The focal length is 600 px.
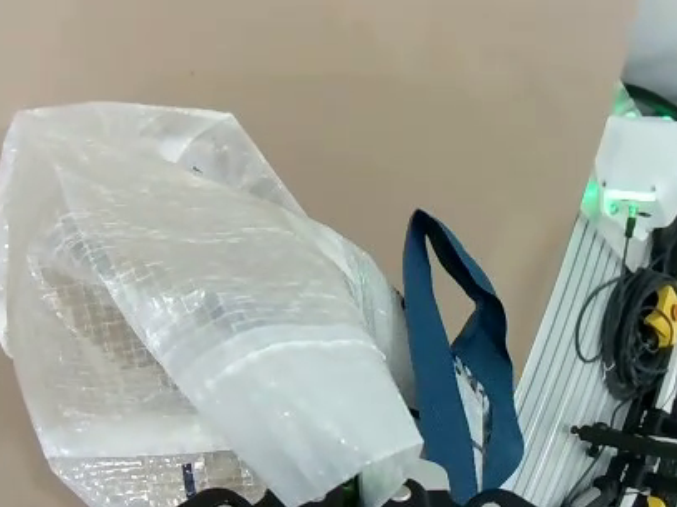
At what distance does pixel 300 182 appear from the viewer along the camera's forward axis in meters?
0.367

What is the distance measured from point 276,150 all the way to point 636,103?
0.655 m

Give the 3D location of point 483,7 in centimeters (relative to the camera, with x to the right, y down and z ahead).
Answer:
(11.6, -19.9, 45.0)

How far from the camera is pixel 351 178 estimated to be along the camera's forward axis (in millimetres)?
388

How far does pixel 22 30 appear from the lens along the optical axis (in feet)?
0.862

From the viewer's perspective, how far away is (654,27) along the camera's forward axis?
1.182m

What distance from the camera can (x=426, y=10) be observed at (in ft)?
1.358

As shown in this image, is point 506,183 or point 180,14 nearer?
point 180,14

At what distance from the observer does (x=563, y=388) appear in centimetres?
76.5

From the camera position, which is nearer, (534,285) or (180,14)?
(180,14)

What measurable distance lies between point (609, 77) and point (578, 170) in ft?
0.419

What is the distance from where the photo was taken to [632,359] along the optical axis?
79.8 cm

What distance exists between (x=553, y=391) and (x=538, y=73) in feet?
1.449

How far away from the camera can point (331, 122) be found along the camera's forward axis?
37.6 cm

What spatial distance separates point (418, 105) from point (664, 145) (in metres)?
0.441

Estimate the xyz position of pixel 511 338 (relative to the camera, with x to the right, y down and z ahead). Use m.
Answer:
(0.147, 0.073, 0.498)
